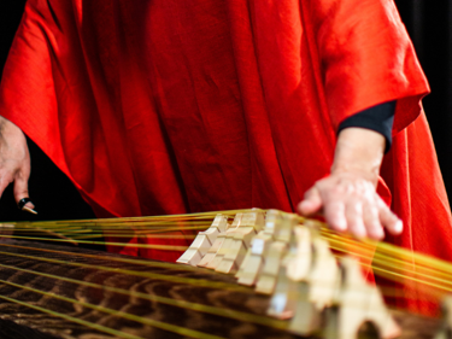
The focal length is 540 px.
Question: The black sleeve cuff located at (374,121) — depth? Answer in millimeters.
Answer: 906

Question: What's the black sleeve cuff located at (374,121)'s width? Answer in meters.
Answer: 0.090

